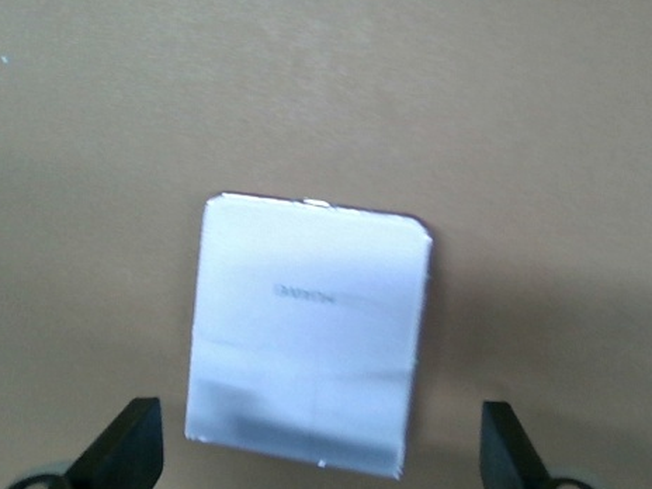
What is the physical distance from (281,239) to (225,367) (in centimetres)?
4.5

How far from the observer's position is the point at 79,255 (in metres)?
0.204

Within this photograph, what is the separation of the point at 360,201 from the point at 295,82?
4.6 cm

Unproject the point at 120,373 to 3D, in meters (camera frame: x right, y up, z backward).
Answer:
(-0.075, -0.047, -0.205)

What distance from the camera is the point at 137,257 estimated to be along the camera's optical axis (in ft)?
0.656

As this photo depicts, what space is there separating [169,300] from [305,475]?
3.11 inches

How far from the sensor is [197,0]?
7.36 inches

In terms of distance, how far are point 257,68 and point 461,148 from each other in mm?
75

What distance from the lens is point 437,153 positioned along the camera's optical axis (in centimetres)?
17.8

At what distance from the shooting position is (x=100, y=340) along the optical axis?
0.206 meters

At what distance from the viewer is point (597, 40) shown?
0.545ft

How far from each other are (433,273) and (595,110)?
75 mm

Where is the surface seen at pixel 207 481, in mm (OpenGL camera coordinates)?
(-43, -86, -204)

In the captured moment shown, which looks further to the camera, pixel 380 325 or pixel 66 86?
pixel 66 86

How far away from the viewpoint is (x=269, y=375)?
0.578 ft

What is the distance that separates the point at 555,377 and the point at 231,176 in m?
0.130

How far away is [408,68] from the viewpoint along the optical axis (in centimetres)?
17.7

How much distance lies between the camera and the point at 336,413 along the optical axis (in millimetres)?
174

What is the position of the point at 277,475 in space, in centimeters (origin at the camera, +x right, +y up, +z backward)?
(-1.7, -8.2, -19.9)

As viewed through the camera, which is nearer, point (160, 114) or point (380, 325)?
point (380, 325)
